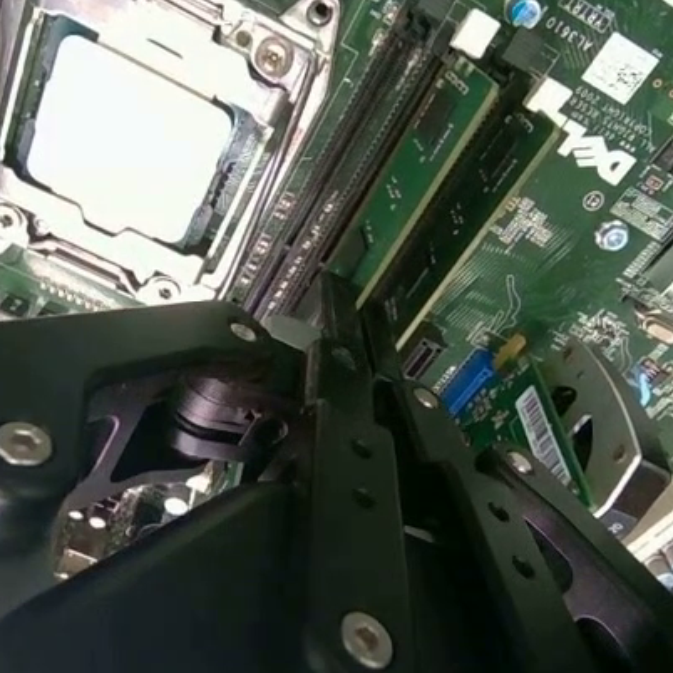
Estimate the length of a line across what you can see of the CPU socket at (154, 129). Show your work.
Actual span ≈ 7.3 cm
Edges: (0, 100), (294, 157)
Span in the image = √((294 - 0)² + (157 - 100)²) = 299 px
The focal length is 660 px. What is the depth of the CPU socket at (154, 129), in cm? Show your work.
Depth = focal length · actual span / span in the image = 660 · 7.3 / 299 = 16.1 cm
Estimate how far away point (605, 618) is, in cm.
9.7
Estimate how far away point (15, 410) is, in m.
0.075
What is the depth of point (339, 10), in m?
0.147
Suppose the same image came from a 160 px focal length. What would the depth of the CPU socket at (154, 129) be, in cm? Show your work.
Depth = focal length · actual span / span in the image = 160 · 7.3 / 299 = 3.9 cm
